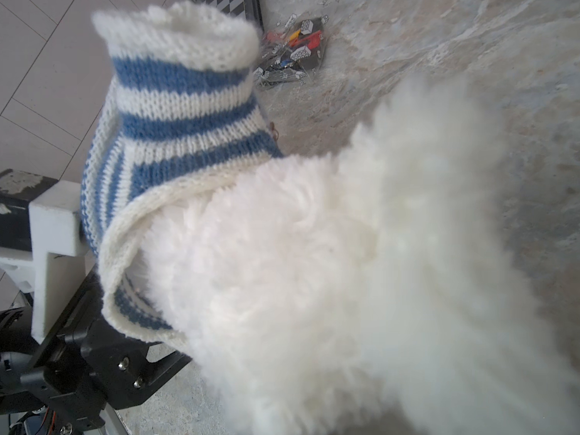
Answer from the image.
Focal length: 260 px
So how far away from us is the spot at pixel (23,64) in this picture?
about 47.8 cm
How much distance separates the camera from the shirt near (177,119)?
about 7.5 cm
i need the depth for the spot at pixel (569,223)
about 18.5 cm
Estimate depth: the spot at pixel (52,319).
about 14.4 cm
What depth would a depth sensor at the camera report for the spot at pixel (541,312)?
about 17.1 cm
What's the depth of the spot at pixel (41,95) in this frame?
about 50.3 cm
Which lies at the greater depth: the spot at pixel (440,32) or the spot at pixel (233,4)?
the spot at pixel (233,4)
The shirt near (177,119) and the spot at pixel (52,319): distance?
about 15.5 cm
